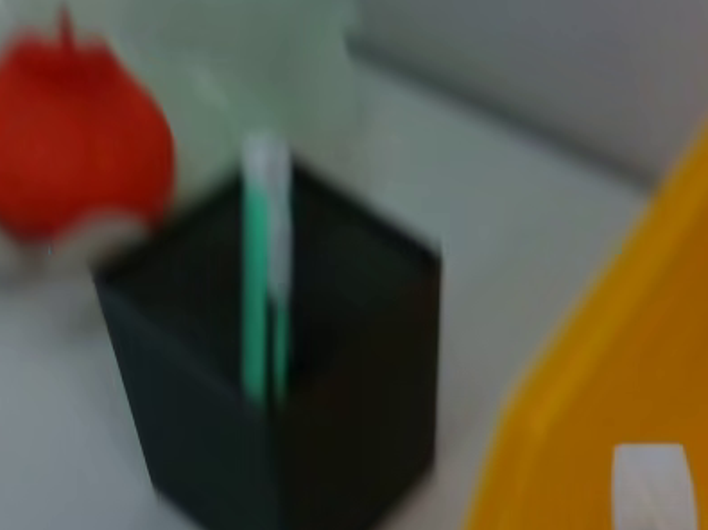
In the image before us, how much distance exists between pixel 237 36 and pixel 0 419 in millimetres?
217

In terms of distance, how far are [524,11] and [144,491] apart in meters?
0.255

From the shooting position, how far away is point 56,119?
1.408 ft

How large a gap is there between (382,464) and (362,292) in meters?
0.056

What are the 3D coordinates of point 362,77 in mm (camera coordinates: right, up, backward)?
(4, 93, -536)

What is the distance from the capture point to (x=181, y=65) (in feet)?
1.757

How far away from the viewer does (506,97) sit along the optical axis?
19.97 inches

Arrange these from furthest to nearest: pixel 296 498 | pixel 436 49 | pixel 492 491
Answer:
1. pixel 436 49
2. pixel 296 498
3. pixel 492 491

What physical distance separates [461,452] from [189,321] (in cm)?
12.4

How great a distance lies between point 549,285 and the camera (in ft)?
1.455

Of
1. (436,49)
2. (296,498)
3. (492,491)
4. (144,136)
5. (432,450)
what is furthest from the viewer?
(436,49)

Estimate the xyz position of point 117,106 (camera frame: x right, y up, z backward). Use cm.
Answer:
(-9.5, 6.4, -44.2)

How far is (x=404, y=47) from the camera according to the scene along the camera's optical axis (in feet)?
1.743

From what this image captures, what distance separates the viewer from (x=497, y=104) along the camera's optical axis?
51.4cm

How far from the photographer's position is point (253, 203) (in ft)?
1.063

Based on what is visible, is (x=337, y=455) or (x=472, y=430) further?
(x=472, y=430)

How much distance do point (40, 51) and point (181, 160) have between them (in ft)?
0.263

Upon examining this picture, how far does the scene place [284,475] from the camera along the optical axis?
0.986 ft

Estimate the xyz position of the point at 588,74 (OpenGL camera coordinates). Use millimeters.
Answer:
(103, 84, -469)

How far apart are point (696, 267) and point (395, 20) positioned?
0.239 meters

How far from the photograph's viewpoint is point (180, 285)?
32.7cm

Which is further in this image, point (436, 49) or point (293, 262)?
point (436, 49)

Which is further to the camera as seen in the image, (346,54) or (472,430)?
(346,54)
